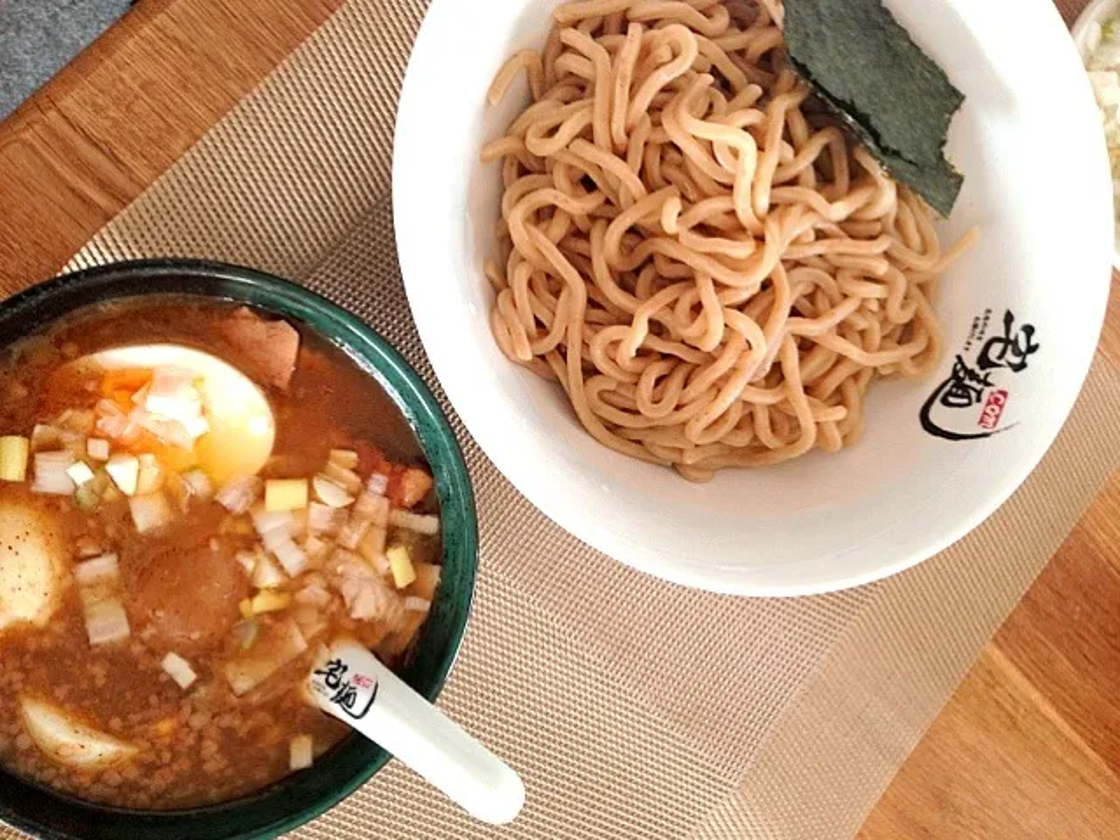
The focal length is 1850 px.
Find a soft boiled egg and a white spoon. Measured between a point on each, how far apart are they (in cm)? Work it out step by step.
Soft boiled egg: at (219, 401), depth ≈ 58.3 cm
White spoon: at (415, 732), depth ≈ 53.2 cm
Difference in the image plane ≈ 11.6 cm
Depth difference = 58.3 - 53.2 = 5.1 cm
Straight-line distance = sqrt(difference in the image plane^2 + depth difference^2) = sqrt(11.6^2 + 5.1^2) = 12.7 cm
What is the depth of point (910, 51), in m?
0.584
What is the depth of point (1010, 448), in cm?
56.9
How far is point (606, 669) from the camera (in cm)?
64.6
